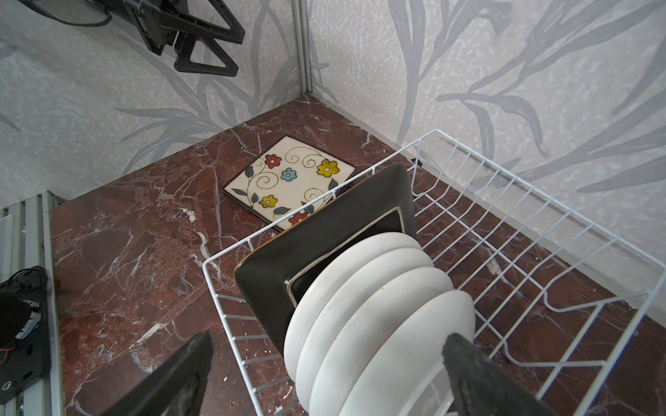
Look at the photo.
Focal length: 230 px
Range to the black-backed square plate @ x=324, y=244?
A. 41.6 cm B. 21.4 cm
B
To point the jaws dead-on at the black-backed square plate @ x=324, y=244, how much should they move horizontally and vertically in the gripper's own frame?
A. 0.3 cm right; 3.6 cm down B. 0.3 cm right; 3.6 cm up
A
